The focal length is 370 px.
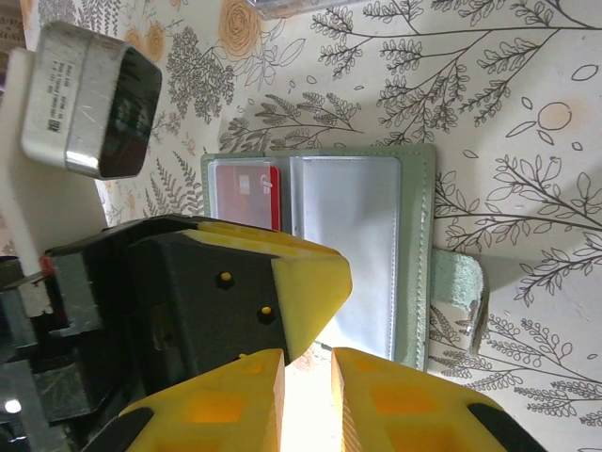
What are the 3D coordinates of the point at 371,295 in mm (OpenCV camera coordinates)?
(30, 31, 166)

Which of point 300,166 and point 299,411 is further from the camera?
point 299,411

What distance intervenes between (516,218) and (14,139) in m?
0.164

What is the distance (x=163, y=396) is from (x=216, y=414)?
0.012 m

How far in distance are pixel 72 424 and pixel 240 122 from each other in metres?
0.173

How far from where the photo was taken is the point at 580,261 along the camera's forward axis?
0.384 feet

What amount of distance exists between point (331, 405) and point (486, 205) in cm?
13.8

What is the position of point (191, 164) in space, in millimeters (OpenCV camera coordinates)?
(-82, -45, 269)

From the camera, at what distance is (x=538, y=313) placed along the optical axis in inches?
5.02

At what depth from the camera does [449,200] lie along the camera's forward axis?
0.471 feet

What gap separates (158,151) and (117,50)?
7.87 inches

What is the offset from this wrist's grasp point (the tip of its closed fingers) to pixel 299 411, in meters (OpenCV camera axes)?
(-0.004, 0.078, 0.131)

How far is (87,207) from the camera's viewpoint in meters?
0.136

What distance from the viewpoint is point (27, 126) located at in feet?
0.357

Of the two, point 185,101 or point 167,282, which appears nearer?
point 167,282

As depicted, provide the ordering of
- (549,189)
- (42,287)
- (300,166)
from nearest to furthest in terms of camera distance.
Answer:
(42,287) < (549,189) < (300,166)

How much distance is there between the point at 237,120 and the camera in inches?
8.87

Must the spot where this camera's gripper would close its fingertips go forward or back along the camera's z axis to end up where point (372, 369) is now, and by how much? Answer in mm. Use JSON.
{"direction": "back", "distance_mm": 17}

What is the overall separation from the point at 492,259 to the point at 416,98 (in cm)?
6.9

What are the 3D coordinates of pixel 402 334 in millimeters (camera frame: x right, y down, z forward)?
(42, 47, 158)

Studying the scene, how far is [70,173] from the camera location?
0.421ft

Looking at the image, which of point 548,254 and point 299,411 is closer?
point 548,254

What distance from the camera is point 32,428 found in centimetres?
9.5

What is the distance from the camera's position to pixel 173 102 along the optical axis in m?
0.274

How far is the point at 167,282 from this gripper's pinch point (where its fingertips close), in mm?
50

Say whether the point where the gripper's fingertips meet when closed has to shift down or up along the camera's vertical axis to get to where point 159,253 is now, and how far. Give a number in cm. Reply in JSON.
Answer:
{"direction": "up", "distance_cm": 2.7}

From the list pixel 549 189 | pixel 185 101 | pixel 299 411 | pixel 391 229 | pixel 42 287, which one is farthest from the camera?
pixel 185 101
